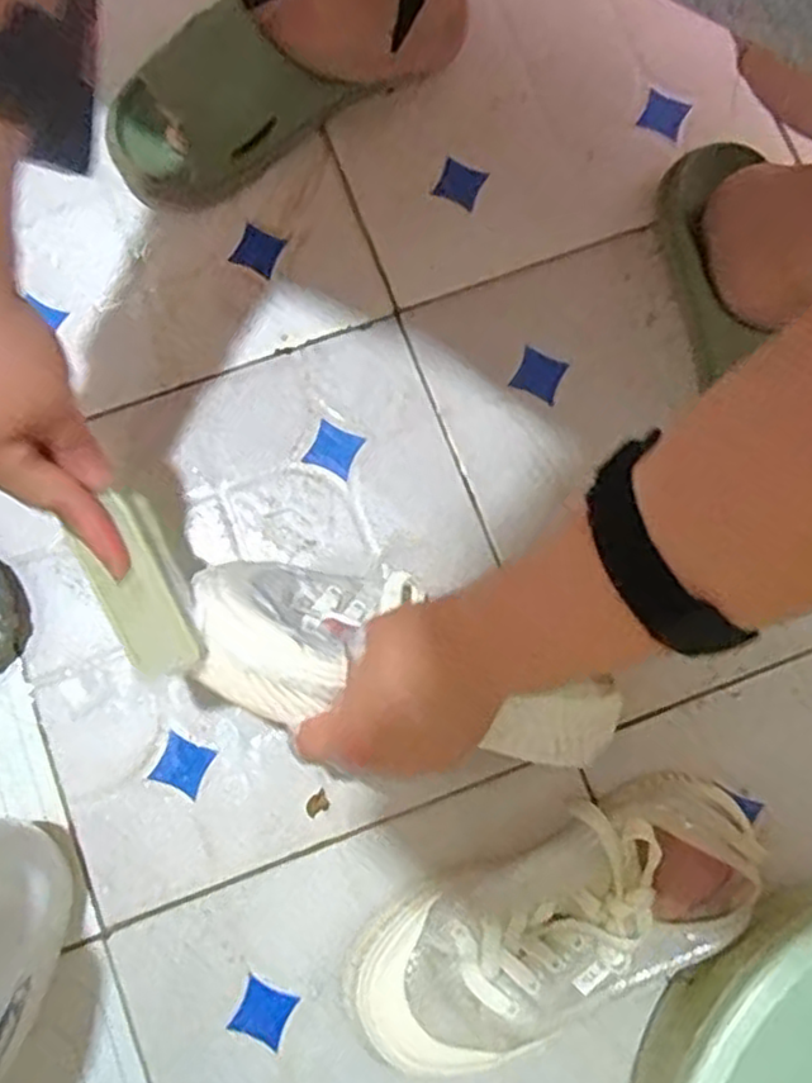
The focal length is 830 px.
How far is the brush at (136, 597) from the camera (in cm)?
40.4
